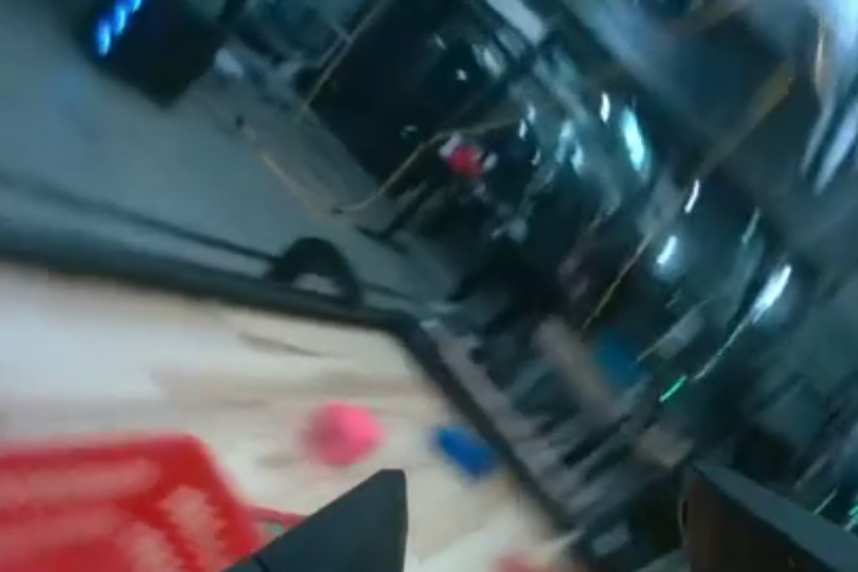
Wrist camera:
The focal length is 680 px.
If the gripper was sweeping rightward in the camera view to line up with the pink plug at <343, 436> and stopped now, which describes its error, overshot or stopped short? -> Overshot.
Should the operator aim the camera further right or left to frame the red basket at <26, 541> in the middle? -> Left.
